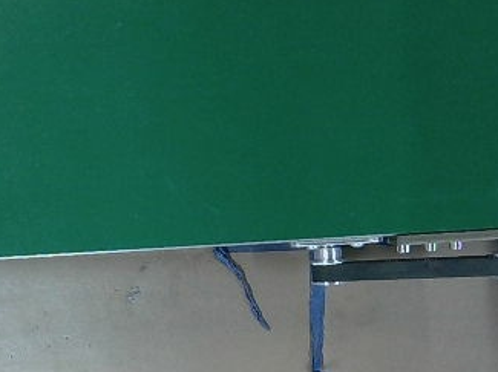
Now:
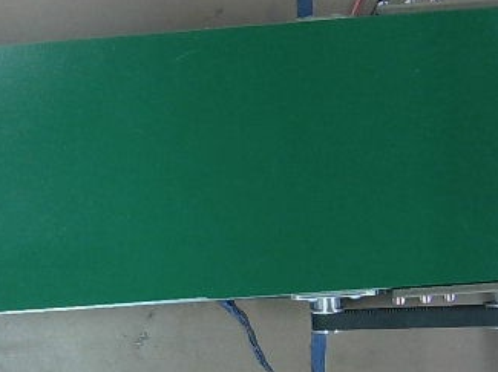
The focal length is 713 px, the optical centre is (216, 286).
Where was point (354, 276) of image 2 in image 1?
[357, 222]
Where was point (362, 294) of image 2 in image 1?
[365, 241]
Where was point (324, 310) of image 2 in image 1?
[324, 260]
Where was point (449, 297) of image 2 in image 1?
[456, 245]
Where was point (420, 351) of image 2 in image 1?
[423, 307]
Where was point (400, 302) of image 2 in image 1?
[404, 250]
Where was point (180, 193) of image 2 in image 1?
[174, 132]
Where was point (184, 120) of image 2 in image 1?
[179, 54]
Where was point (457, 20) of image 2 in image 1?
out of view
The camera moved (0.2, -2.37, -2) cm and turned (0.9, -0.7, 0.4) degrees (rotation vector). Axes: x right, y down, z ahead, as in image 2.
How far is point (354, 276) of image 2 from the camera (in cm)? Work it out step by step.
In image 1: (357, 222)
Lens distortion: small
Corrected for the turn = (357, 222) rotated by (-0.9, 0.7, -0.4) degrees = (365, 232)
Parallax in y = 232 − 276 = -44 px
Pixels from centre = 232 − 286 = -54 px
Depth = (focal length × move down − pixels from centre × move ahead) / parallax = (713 × (-2.37) − (-54) × (-2)) / (-44) = (-1689.81 − 108) / (-44) = -1797.81 / (-44) = 40.9 cm
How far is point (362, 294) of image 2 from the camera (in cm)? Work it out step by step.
In image 1: (365, 241)
Lens distortion: small
Corrected for the turn = (365, 241) rotated by (-0.9, 0.7, -0.4) degrees = (374, 251)
Parallax in y = 251 − 294 = -43 px
Pixels from centre = 251 − 286 = -35 px
Depth = (focal length × move down − pixels from centre × move ahead) / parallax = (713 × (-2.37) − (-35) × (-2)) / (-43) = (-1689.81 − 70) / (-43) = -1759.81 / (-43) = 40.9 cm
